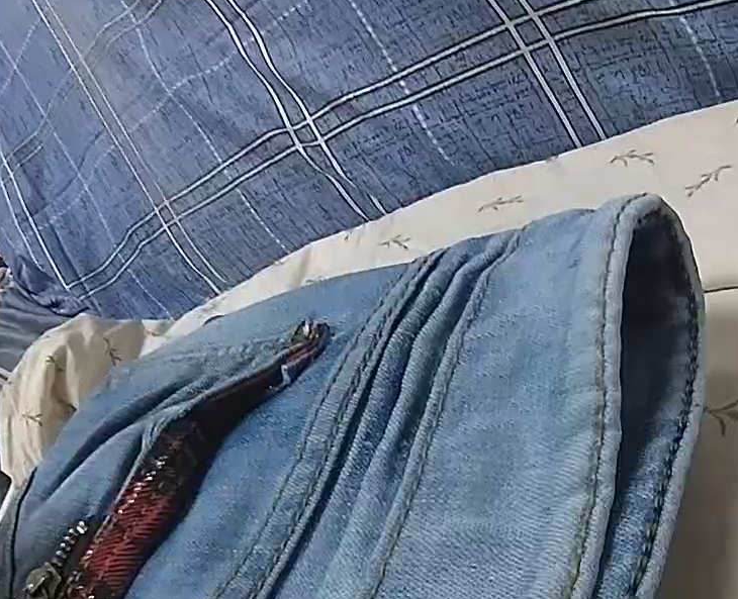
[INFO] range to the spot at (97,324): 47.0 cm
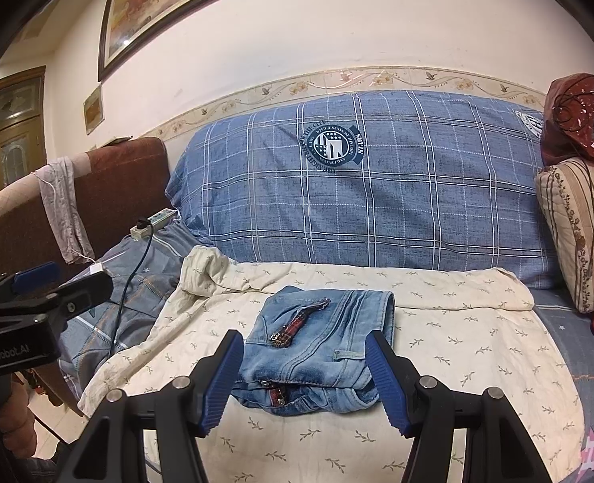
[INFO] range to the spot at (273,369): 25.3 cm
